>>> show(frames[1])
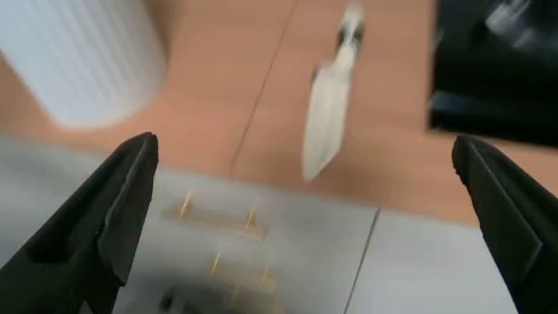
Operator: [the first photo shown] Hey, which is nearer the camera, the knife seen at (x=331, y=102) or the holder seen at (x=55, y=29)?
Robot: the holder
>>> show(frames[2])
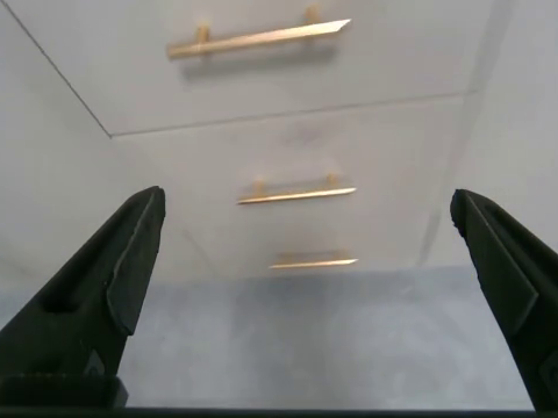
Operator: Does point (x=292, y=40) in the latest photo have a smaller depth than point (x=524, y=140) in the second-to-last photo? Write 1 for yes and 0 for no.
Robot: 1
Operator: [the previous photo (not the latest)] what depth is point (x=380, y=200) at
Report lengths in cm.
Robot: 39.4 centimetres
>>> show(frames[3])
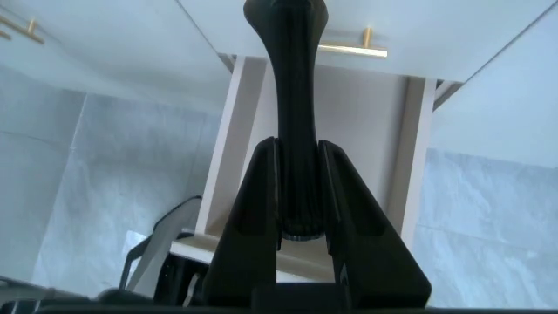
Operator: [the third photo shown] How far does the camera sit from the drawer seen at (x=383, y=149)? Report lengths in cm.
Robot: 62.9 centimetres
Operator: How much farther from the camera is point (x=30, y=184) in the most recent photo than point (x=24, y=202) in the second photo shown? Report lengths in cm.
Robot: 52.8 centimetres
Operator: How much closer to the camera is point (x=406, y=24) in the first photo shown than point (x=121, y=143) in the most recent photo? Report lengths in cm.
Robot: 67.0 centimetres
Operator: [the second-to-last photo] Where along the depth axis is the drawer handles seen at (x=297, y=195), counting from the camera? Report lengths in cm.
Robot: 50.9 centimetres
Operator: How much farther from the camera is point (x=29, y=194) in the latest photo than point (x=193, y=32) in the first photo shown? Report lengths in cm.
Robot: 54.3 centimetres
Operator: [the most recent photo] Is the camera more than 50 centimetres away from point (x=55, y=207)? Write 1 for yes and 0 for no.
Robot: 1
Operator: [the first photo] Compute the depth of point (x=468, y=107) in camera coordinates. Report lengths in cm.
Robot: 44.6 centimetres
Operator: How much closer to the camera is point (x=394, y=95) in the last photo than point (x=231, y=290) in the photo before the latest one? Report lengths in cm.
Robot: 15.3 centimetres
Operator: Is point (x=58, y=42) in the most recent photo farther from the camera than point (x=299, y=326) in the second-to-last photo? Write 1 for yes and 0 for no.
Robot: 0
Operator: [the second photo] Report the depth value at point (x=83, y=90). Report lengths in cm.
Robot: 38.7 centimetres
